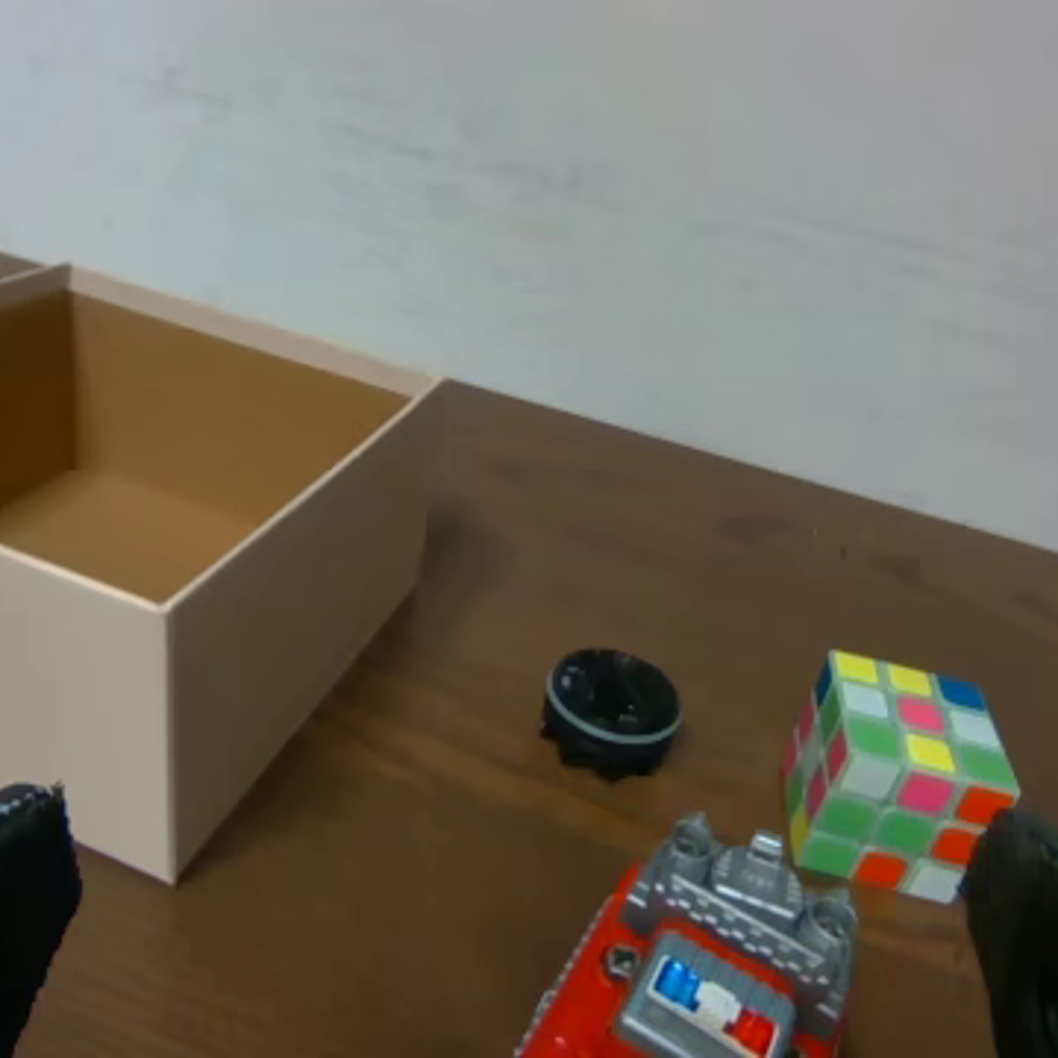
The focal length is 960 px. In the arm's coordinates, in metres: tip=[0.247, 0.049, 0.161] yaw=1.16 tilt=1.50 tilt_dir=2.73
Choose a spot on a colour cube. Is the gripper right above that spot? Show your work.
Colour cube: at (894, 765)
Spot straight below the gripper: below the image
Offset right in the image ≈ 0.134 m
Offset up in the image ≈ 0.162 m
Image right, in the arm's axes = (cos(yaw), sin(yaw)) = (cos(1.16), sin(1.16)) = (0.399, 0.917)
Image up, in the arm's axes = (-sin(yaw), cos(yaw)) = (-0.917, 0.399)
Move = offset right × image right + offset up × image up = 0.134 × (0.399, 0.917) + 0.162 × (-0.917, 0.399) = (-0.095, 0.188) m
Target = tip + move = (0.247, 0.049) + (-0.095, 0.188) = (0.152, 0.237) m
Length of the move = √((-0.095)² + 0.188²) = 0.211 m
Lined up (within 0.02 m)? 0.211 ≥ 0.02, so no
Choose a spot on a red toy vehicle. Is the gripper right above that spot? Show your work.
Red toy vehicle: at (706, 974)
Spot straight below the gripper: below the image
Offset right in the image ≈ 0.056 m
Offset up in the image ≈ 0.070 m
Image right, in the arm's axes = (cos(yaw), sin(yaw)) = (cos(1.16), sin(1.16)) = (0.399, 0.917)
Image up, in the arm's axes = (-sin(yaw), cos(yaw)) = (-0.917, 0.399)
Move = offset right × image right + offset up × image up = 0.056 × (0.399, 0.917) + 0.070 × (-0.917, 0.399) = (-0.042, 0.079) m
Target = tip + move = (0.247, 0.049) + (-0.042, 0.079) = (0.205, 0.128) m
Length of the move = √((-0.042)² + 0.079²) = 0.089 m
Lined up (within 0.02 m)? 0.089 ≥ 0.02, so no
